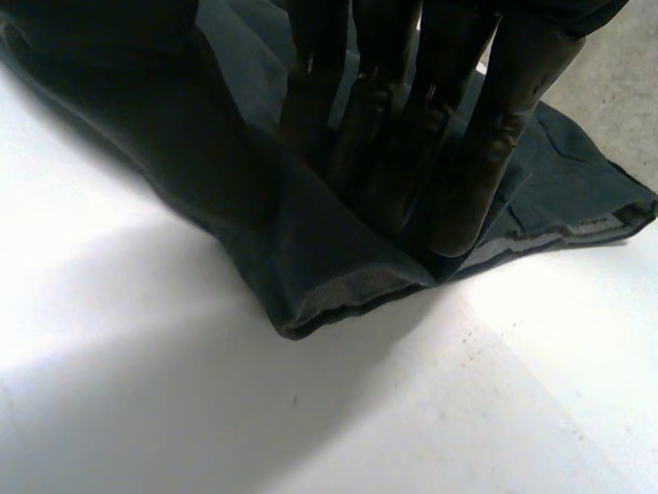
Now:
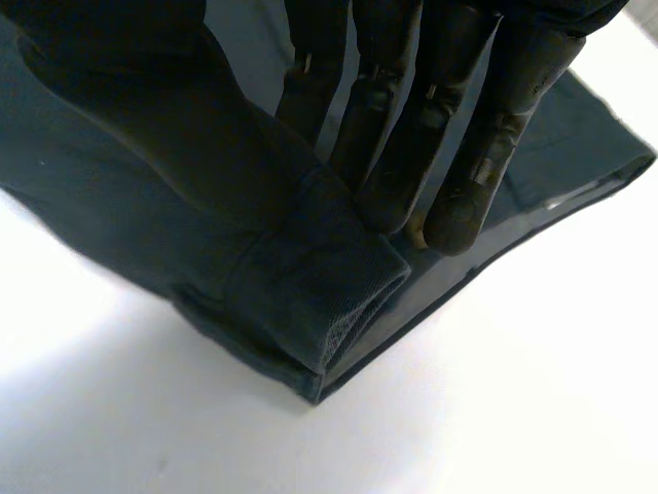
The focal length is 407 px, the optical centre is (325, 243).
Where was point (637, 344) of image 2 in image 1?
[603, 400]
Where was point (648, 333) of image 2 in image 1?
[611, 384]
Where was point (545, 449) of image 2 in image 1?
out of view
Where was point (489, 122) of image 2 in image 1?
on the gripper
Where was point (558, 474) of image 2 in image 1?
out of view
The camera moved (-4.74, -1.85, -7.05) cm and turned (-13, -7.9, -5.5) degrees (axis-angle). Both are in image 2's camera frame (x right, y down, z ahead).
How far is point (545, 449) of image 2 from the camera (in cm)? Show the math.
Match in image 1: out of view, so can't triangulate
Depth by eye ≈ 18.5 cm
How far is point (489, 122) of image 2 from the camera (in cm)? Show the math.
Match in image 1: it moves with the camera, so can't triangulate
Depth by eye ≈ 11.4 cm
